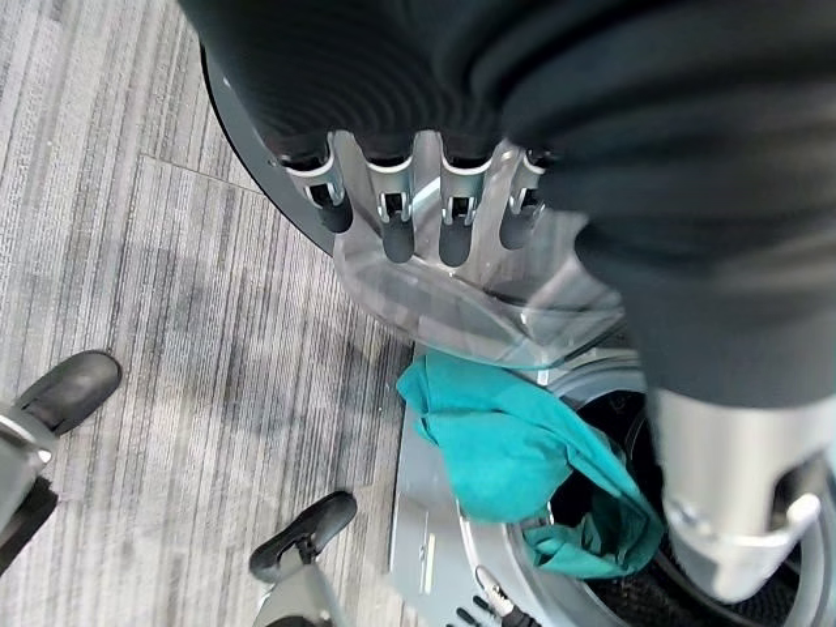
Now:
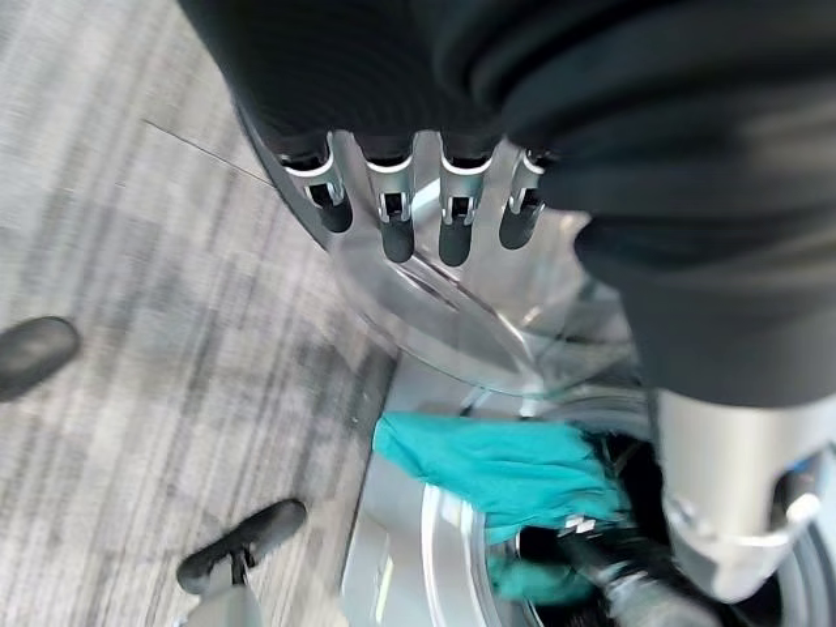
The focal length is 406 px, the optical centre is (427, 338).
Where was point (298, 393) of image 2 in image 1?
[324, 391]
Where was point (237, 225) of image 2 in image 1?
[243, 240]
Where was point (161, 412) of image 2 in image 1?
[203, 423]
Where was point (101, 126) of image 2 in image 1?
[103, 166]
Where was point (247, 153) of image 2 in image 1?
[241, 170]
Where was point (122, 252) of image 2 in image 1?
[142, 282]
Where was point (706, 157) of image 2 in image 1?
on the gripper
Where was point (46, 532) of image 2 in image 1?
[119, 543]
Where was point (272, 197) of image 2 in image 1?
[270, 208]
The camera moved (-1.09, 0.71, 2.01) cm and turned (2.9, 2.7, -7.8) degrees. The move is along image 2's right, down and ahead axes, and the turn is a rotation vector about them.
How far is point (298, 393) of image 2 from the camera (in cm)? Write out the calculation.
Same point in image 1: (324, 391)
Lens distortion: small
Without the rotation = (324, 391) rotated by (-2.9, -2.7, 7.8) degrees = (295, 397)
Shift in y = 397 - 393 = 4 px, too small to triangulate
Depth: about 61.0 cm
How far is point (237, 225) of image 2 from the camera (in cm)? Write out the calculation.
Same point in image 1: (243, 240)
Lens distortion: small
Without the rotation = (243, 240) rotated by (-2.9, -2.7, 7.8) degrees = (236, 234)
Shift in y = 234 - 225 = 9 px, too small to triangulate
Depth: about 54.9 cm
